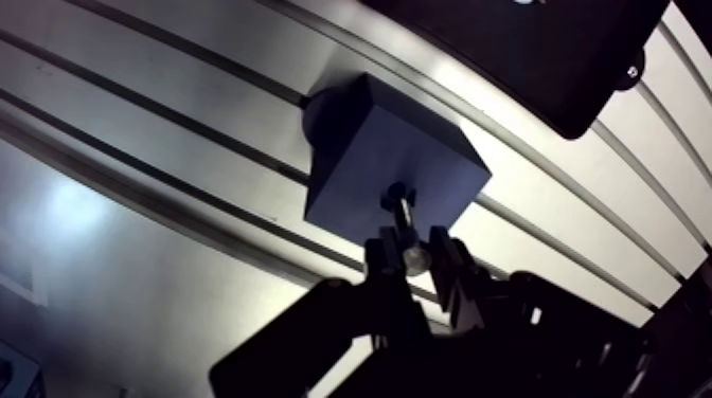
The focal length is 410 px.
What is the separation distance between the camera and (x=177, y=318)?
34.9cm

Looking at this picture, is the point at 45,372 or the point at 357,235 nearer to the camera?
the point at 357,235

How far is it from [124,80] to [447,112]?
222 mm

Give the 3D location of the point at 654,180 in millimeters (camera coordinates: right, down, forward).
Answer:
(282, -21, 286)

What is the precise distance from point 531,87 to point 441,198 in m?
0.11

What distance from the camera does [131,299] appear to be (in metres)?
0.34

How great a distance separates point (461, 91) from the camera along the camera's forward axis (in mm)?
249

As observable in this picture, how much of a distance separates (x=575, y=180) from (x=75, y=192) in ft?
1.31

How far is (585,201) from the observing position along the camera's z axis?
29.8cm

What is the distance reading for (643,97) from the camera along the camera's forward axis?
247 millimetres

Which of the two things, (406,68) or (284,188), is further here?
(284,188)

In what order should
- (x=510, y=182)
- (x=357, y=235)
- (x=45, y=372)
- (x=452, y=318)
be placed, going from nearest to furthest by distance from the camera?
(x=452, y=318)
(x=357, y=235)
(x=510, y=182)
(x=45, y=372)

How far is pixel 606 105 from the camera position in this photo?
0.25 meters

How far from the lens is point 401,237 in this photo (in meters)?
0.17

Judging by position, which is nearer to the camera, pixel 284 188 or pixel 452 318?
pixel 452 318

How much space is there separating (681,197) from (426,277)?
0.876 ft

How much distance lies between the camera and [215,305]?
33.8 cm

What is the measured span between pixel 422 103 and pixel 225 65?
0.13 meters

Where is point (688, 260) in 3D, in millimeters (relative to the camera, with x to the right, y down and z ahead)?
(391, 65, 330)

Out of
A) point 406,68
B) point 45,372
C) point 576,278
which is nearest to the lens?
point 406,68

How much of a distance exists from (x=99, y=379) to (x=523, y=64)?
564 millimetres

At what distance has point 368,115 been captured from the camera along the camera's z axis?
0.615 ft

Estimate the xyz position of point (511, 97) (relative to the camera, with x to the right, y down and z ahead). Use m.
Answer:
(0.107, -0.066, 0.233)
